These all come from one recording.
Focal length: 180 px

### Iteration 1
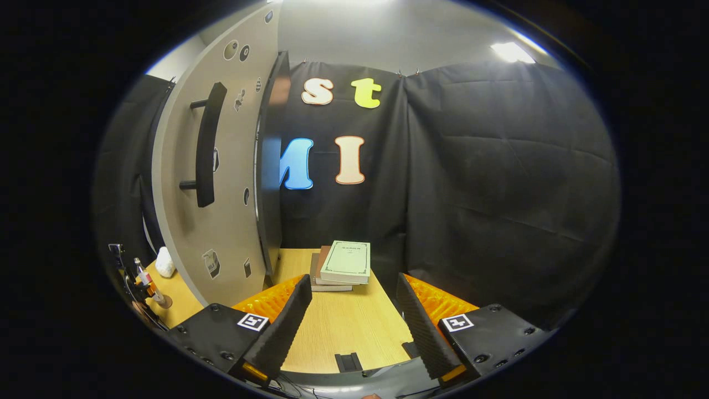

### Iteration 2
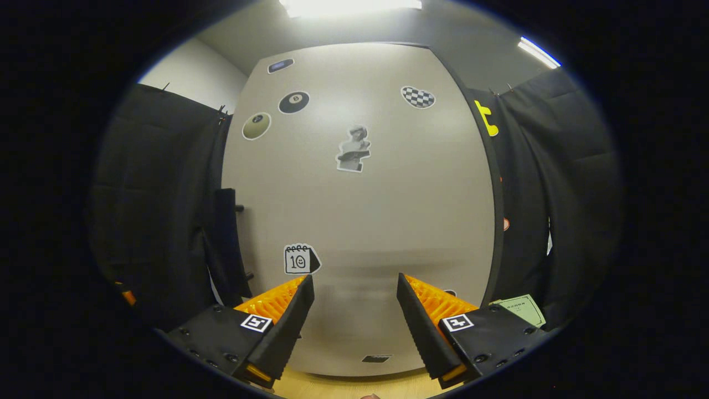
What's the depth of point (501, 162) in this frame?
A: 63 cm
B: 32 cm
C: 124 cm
A: 63 cm
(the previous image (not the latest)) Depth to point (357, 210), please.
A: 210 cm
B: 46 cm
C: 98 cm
C: 98 cm
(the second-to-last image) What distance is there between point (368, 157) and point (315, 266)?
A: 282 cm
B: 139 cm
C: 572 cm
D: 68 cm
D: 68 cm
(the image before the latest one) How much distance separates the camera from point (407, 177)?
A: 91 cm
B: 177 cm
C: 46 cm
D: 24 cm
A: 91 cm
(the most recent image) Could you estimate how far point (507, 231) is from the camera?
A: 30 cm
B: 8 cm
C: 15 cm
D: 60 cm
D: 60 cm
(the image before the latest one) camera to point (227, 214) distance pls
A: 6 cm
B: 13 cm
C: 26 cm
C: 26 cm
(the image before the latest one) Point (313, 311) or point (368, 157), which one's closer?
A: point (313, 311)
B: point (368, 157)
A: point (313, 311)
